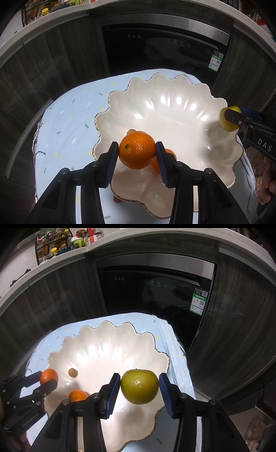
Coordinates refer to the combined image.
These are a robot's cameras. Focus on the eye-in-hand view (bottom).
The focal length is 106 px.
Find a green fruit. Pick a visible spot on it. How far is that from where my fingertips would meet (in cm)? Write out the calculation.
Where the fingertips would meet: at (140, 376), depth ≈ 12.9 cm
Green fruit: at (139, 389), depth ≈ 9.9 cm
Ahead = object depth − fingertip depth = 9.9 − 12.9 = -3.0 cm
Right of the fingertips ≈ -0.1 cm
Down from the fingertips ≈ 0.5 cm
Total distance = √(ahead² + right² + down²) = √((-3.0)² + (-0.1)² + 0.5²) = 3.0 cm
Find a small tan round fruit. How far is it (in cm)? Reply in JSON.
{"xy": [72, 372], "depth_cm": 21.5}
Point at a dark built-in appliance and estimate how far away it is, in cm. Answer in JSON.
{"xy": [155, 296], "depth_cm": 36.0}
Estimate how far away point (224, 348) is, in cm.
26.8
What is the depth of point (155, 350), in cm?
19.2
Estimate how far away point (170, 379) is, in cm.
20.8
